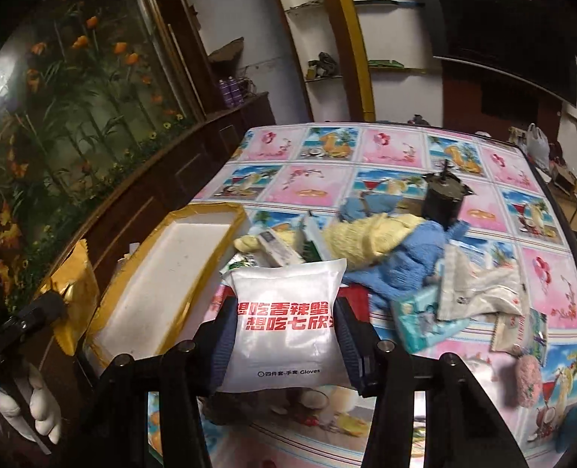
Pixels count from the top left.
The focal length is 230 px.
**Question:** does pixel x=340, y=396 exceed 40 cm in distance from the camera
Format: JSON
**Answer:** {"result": false}

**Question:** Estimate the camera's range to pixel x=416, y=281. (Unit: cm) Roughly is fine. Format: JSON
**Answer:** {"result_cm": 20}

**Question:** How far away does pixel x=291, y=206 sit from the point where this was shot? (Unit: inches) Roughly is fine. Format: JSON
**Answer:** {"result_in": 15}

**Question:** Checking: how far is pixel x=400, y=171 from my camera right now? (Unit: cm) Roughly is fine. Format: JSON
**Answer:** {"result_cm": 38}

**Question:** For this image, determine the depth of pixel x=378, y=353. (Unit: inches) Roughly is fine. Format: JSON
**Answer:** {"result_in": 3}

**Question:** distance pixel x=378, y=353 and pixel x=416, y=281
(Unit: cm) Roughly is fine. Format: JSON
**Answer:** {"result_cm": 16}

